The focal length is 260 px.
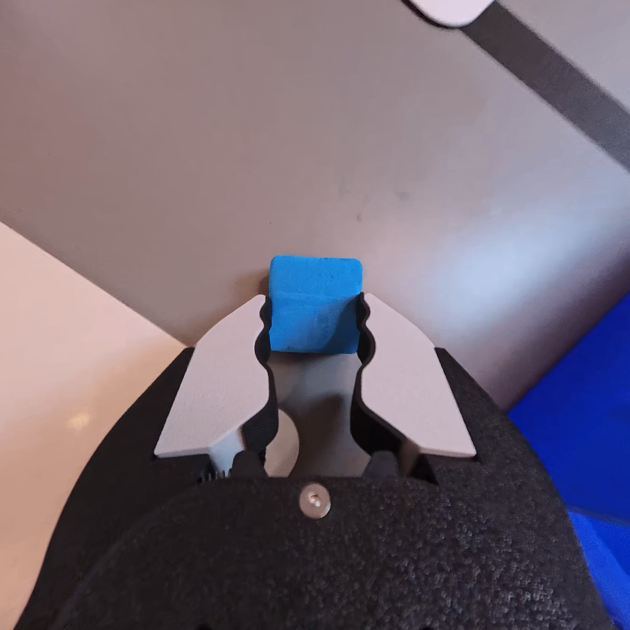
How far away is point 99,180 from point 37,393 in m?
0.119

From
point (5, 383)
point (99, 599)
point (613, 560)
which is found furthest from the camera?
point (5, 383)

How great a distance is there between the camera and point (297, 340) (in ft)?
0.442

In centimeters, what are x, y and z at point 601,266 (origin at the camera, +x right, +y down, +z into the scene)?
(20.6, -3.5, 19.0)

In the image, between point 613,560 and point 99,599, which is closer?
point 99,599

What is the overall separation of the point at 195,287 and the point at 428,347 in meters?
0.126

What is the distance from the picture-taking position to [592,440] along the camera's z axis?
11.7cm

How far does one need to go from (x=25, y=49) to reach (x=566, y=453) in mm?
360

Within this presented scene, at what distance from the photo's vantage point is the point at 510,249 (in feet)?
0.596

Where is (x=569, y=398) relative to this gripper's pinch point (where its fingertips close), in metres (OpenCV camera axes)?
(0.140, 0.054, 0.000)

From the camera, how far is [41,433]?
5.21 inches

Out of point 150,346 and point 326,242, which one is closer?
point 150,346

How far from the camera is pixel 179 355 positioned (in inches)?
3.51

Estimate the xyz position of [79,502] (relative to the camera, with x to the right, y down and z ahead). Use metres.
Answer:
(-0.047, 0.037, 0.053)

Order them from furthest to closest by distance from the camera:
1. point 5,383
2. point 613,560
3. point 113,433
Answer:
point 5,383 > point 613,560 > point 113,433

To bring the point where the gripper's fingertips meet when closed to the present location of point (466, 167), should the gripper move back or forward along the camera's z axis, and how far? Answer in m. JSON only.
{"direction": "forward", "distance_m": 0.040}

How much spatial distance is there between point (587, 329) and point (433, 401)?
19.0 cm

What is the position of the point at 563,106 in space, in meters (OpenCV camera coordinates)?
(0.189, -0.159, 0.201)

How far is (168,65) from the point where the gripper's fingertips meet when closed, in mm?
175

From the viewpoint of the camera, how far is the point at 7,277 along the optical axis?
0.139 meters

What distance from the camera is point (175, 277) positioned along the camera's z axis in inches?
5.93

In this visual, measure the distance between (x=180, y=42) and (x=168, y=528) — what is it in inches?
9.86

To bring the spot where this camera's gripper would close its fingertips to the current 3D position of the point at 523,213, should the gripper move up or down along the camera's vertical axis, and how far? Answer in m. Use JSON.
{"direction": "up", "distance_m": 0.064}

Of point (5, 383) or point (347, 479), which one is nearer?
point (347, 479)

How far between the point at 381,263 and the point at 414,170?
0.071m

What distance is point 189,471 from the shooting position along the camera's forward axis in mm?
58

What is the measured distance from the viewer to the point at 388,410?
0.071 metres
